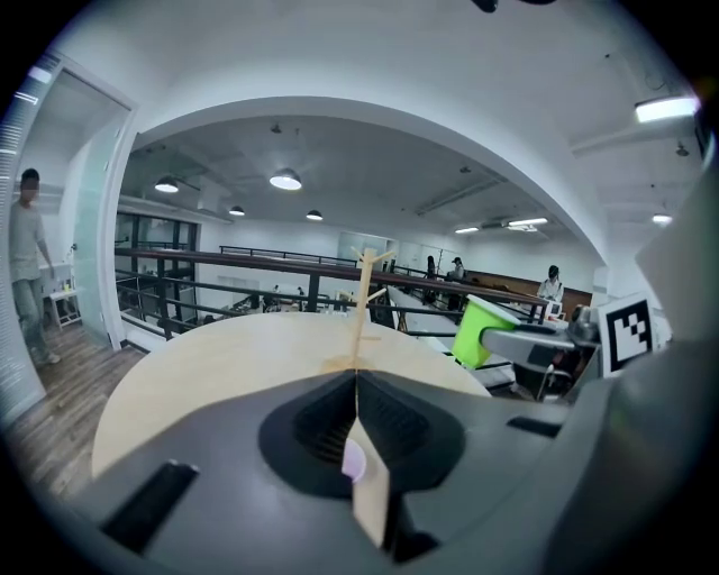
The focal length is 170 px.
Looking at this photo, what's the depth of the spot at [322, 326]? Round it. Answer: 69 cm
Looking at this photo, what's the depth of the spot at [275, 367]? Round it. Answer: 40 cm
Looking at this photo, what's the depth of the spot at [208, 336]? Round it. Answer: 44 cm
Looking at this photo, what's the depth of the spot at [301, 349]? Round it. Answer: 50 cm
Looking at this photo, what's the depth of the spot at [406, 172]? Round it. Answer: 341 cm
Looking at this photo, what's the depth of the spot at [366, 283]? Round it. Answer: 38 cm
